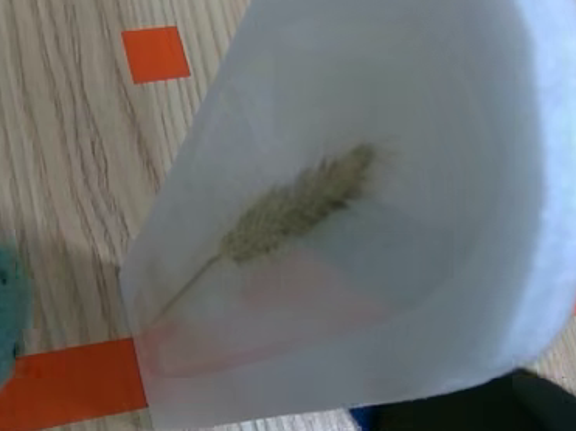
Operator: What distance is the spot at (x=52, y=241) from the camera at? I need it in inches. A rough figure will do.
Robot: 7 inches
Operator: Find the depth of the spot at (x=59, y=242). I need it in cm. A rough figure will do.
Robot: 17 centimetres
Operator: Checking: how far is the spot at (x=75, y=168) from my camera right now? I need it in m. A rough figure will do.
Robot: 0.18 metres
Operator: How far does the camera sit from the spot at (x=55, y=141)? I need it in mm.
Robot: 180 millimetres
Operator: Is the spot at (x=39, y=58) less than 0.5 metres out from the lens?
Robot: Yep
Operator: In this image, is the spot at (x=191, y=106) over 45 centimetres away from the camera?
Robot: Nope
